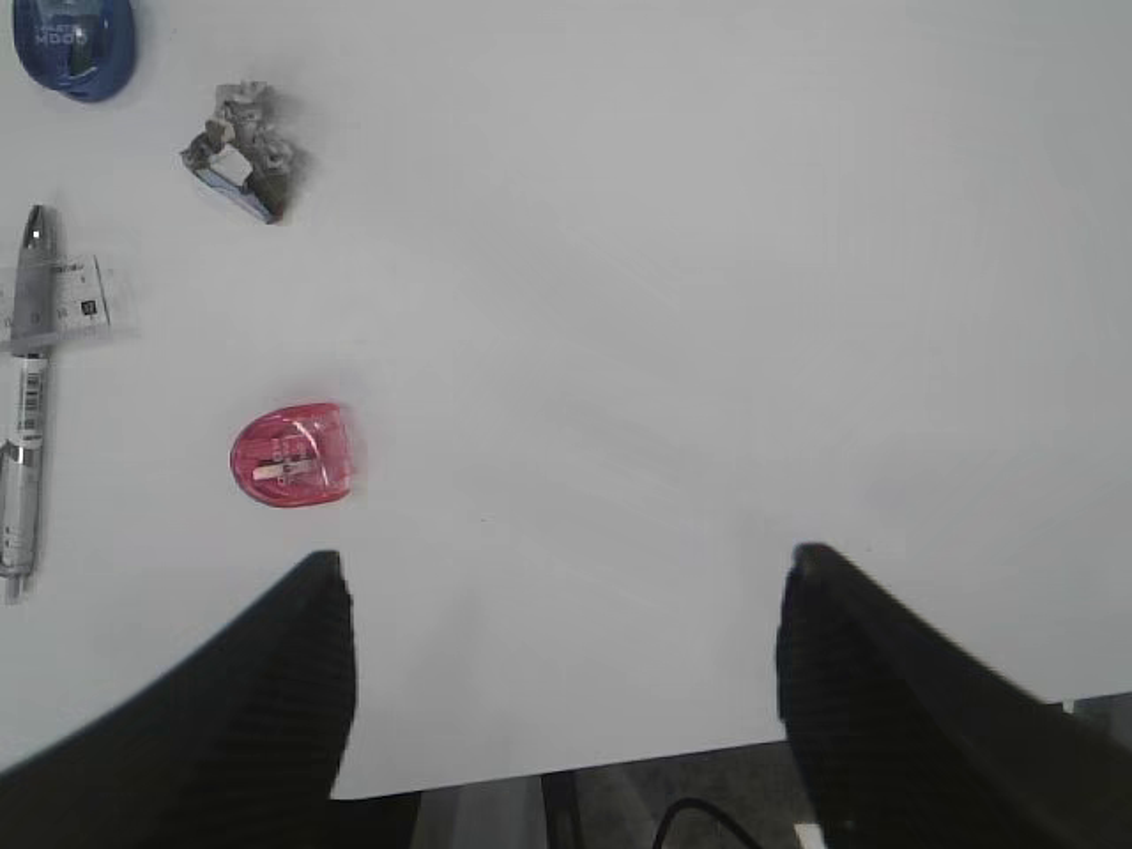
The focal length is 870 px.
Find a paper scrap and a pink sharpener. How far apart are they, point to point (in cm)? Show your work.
Paper scrap: pixel (244, 151), depth ≈ 30.5 cm
Pink sharpener: pixel (296, 457), depth ≈ 32.0 cm
Difference in the image plane ≈ 10.9 cm
Depth difference = 32.0 - 30.5 = 1.5 cm
Straight-line distance = sqrt(difference in the image plane^2 + depth difference^2) = sqrt(10.9^2 + 1.5^2) = 11.0 cm
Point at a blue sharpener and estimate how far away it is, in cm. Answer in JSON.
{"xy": [75, 45], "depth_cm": 30.4}
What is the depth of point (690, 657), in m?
0.34
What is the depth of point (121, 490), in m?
0.34
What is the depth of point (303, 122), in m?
0.33
